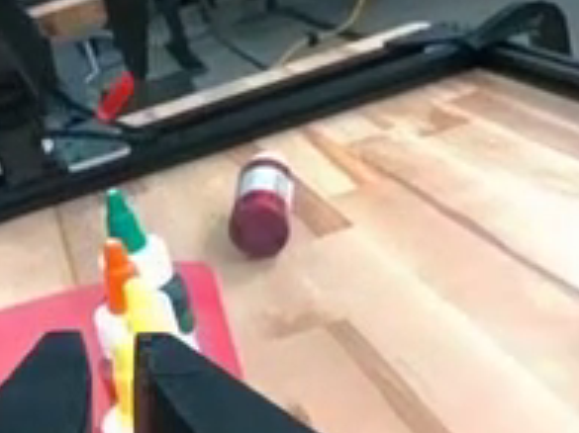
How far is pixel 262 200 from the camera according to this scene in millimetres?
577

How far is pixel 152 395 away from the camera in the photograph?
94mm

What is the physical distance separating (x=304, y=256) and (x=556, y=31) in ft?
1.150

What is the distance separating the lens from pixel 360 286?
52.5 cm

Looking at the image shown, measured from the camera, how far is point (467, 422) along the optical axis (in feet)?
1.330

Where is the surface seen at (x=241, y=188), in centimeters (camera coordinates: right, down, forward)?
(-3.1, -1.7, 60.1)

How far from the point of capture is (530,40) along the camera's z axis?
0.808 meters

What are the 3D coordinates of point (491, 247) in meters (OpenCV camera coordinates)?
(0.098, 0.016, 0.536)

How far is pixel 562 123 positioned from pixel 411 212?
0.451 feet

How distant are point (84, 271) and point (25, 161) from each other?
170 mm

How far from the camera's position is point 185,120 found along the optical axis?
809 millimetres

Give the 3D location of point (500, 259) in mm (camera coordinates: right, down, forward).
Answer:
(100, 22, 525)

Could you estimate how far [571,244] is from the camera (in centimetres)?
52.3

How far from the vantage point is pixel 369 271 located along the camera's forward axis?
1.762 feet

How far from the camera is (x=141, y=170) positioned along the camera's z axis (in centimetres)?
76.0
